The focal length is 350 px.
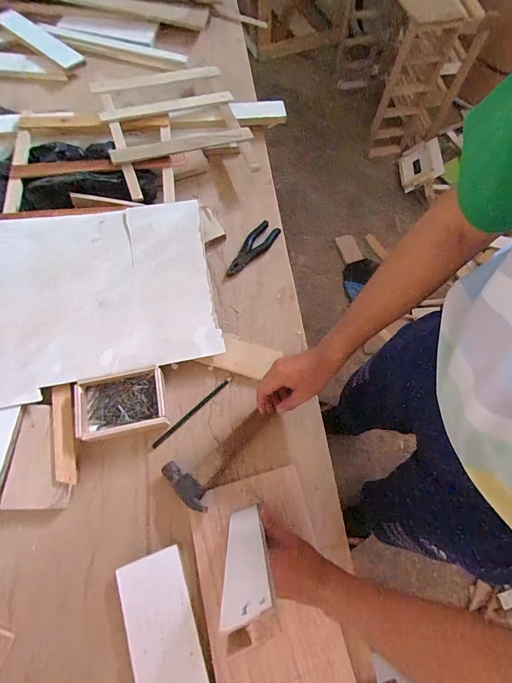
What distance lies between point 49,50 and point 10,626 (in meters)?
1.200

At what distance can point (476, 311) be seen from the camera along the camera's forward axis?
333 millimetres

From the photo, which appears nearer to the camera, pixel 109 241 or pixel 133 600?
pixel 133 600

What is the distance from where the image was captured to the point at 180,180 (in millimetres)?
756

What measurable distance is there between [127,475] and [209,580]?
20.7 cm

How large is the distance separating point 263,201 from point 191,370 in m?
0.405

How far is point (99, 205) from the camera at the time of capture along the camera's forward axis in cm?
68.7

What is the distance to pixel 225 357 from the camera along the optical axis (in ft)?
2.038

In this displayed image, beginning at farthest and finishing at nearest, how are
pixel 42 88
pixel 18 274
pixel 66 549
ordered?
pixel 42 88 → pixel 18 274 → pixel 66 549

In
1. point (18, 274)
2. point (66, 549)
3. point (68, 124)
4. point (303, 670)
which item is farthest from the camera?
point (68, 124)

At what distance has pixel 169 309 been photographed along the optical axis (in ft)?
2.054

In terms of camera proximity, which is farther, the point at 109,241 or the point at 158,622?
the point at 109,241

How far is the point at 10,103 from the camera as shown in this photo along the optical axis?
885mm

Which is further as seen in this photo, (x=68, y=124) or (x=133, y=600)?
(x=68, y=124)

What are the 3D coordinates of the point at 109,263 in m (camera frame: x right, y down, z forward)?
(-0.260, -0.141, 0.638)

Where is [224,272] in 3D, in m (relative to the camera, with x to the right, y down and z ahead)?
(-0.061, -0.139, 0.699)

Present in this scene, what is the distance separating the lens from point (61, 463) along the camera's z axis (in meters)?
0.559

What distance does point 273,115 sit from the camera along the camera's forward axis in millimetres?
801

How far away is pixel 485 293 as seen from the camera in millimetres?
311

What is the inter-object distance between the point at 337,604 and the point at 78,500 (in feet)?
1.356

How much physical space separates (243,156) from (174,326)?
40.9 cm

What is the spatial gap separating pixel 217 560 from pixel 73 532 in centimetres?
23.1

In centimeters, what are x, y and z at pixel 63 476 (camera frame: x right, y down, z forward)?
(-28.6, 19.9, 55.1)
